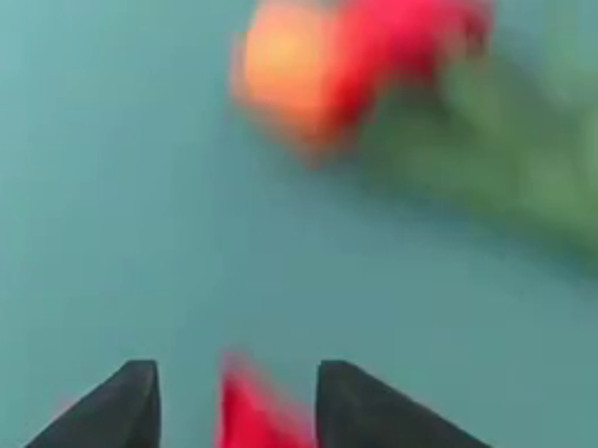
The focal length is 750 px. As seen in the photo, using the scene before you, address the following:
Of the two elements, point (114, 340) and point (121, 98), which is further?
point (121, 98)

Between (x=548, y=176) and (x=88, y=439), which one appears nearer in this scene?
(x=88, y=439)

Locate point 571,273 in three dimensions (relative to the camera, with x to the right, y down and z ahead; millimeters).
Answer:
(79, 15, 235)

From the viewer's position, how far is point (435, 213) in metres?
0.240

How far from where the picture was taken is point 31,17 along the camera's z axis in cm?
26.0

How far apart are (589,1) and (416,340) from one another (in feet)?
0.430

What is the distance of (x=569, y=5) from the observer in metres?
0.269

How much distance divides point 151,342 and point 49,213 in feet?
0.181

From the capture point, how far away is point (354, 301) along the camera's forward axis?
0.230 m

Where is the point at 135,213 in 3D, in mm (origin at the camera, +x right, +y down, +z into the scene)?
(-53, -3, 236)

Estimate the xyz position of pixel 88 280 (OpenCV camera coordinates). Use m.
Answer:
(-0.066, 0.018, 0.228)

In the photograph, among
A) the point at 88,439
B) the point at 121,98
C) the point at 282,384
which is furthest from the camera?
the point at 121,98

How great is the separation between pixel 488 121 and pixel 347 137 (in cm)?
4.3

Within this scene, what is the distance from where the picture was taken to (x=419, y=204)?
0.241 m

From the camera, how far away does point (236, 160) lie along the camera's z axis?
0.244 meters

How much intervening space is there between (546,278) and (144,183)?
0.413 ft

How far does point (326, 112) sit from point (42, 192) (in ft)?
0.311

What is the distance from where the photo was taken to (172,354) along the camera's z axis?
221mm

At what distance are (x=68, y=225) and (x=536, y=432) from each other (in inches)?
6.01

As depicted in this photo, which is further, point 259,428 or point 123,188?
point 123,188

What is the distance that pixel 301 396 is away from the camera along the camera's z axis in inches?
8.61

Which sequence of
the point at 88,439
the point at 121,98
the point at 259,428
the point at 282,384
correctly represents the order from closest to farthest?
the point at 88,439, the point at 259,428, the point at 282,384, the point at 121,98

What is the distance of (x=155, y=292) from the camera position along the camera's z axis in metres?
0.227
